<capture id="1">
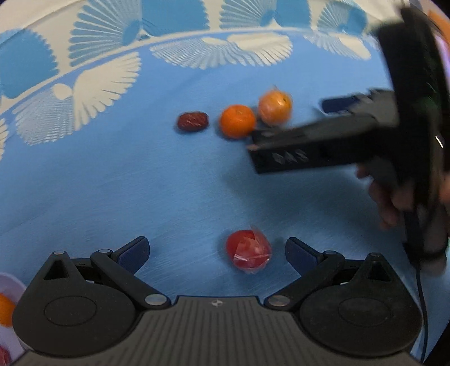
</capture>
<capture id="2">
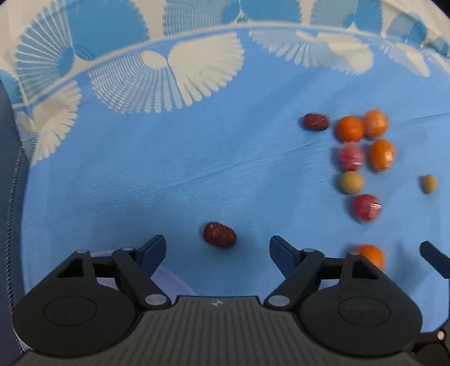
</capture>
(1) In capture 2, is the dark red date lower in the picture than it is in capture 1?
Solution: yes
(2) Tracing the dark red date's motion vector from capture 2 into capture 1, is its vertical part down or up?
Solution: up
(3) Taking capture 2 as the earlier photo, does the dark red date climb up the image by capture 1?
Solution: yes
